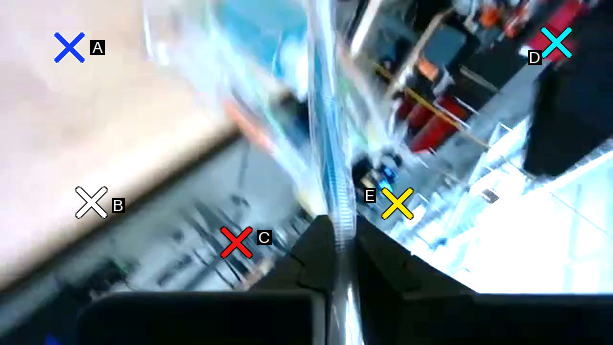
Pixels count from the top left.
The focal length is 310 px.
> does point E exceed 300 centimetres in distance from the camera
yes
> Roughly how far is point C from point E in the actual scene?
355 centimetres
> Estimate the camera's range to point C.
275 centimetres
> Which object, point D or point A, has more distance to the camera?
point D
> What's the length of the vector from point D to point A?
203 centimetres
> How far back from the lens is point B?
30 centimetres
